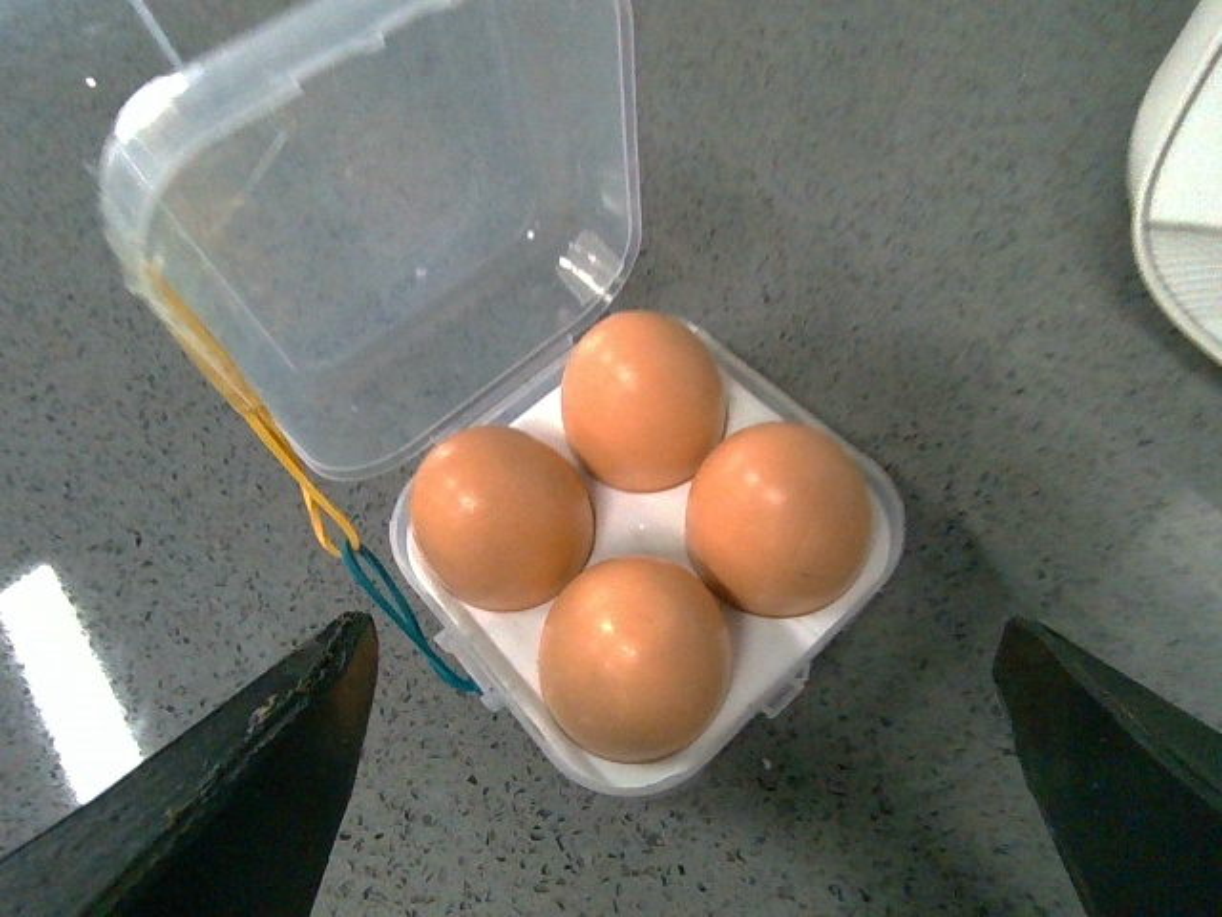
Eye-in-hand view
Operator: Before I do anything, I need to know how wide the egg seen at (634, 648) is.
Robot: Approx. 4.0 cm
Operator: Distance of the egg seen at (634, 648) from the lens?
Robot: Approx. 14.7 cm
